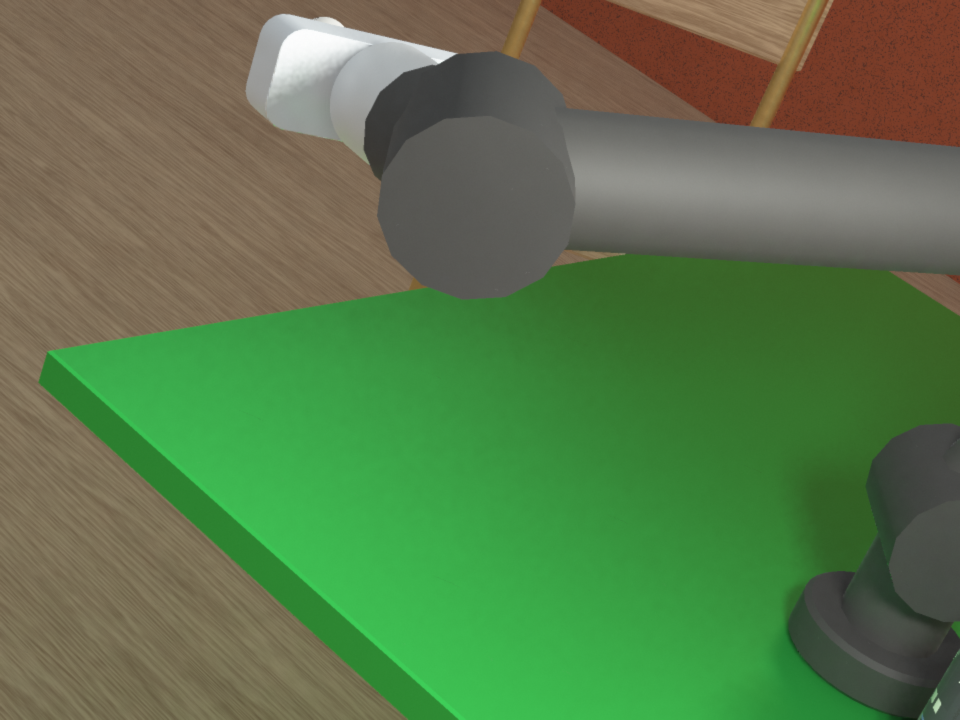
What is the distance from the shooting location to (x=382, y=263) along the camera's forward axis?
321.8 centimetres

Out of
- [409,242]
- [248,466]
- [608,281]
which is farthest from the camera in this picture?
[608,281]

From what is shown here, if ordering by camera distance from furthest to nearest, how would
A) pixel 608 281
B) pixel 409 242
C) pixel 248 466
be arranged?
1. pixel 608 281
2. pixel 248 466
3. pixel 409 242

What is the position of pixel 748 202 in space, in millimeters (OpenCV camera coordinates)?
(141, -83, 975)

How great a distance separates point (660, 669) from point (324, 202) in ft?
7.289

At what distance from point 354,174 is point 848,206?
2574mm

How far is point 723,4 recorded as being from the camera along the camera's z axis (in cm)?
263.5

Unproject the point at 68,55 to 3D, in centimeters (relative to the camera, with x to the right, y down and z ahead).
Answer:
(-78.1, -57.8, 352.3)

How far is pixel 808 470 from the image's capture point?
1.572m

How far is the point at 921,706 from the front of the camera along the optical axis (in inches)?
50.26

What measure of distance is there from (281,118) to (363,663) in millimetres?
343

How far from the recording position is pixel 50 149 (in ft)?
10.281

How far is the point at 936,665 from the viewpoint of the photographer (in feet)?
4.232

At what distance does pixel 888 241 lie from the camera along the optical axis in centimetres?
102.0

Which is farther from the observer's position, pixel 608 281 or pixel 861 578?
pixel 608 281

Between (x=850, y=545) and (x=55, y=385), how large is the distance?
0.633 meters

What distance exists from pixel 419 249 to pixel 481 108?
76 mm

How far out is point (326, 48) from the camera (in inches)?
40.70

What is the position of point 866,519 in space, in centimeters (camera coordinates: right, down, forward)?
(31.9, 13.2, 153.1)

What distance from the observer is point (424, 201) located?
90.4 cm

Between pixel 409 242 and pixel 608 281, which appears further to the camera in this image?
pixel 608 281

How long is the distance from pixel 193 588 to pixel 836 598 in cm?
108.1

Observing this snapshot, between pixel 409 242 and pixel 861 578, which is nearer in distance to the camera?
pixel 409 242
